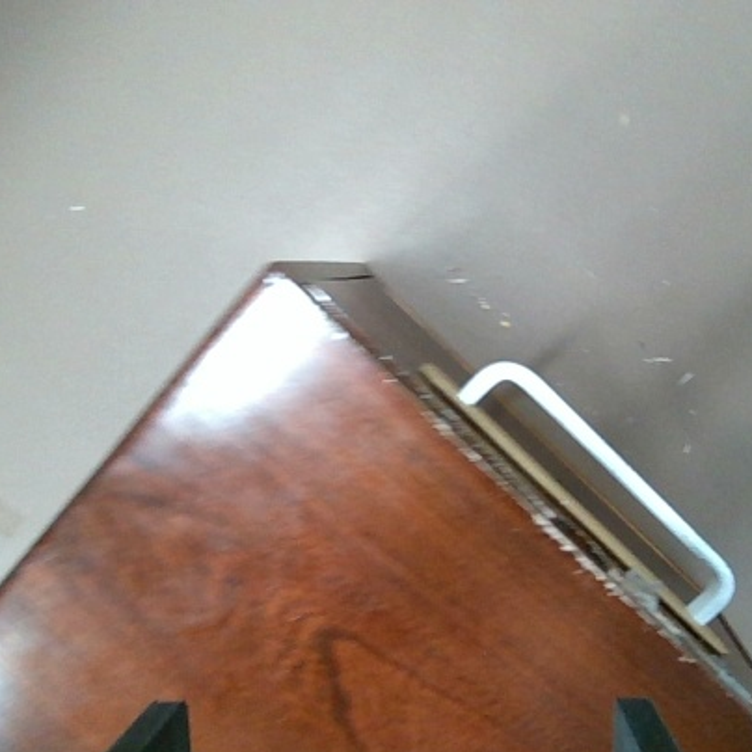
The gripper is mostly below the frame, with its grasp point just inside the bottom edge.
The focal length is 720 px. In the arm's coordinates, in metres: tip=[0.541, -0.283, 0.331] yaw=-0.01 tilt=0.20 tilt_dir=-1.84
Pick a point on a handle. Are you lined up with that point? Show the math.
Handle: pixel (715, 596)
Where the gripper would land: (441, 520)
Offset right in the picture ≈ 0.131 m
Offset up in the picture ≈ -0.062 m
Picture right, in the arm's axes = (cos(yaw), sin(yaw)) = (cos(-0.01), sin(-0.01)) = (1.000, -0.010)
Picture up, in the arm's axes = (-sin(yaw), cos(yaw)) = (0.010, 1.000)
Move = offset right × picture right + offset up × picture up = 0.131 × (1.000, -0.010) + (-0.062) × (0.010, 1.000) = (0.130, -0.063) m
Goal = tip + move = (0.541, -0.283) + (0.130, -0.063) = (0.671, -0.346) m
Length of the move = √(0.130² + (-0.063)²) = 0.144 m
Lined up (within 0.02 m)? 0.144 ≥ 0.02, so no
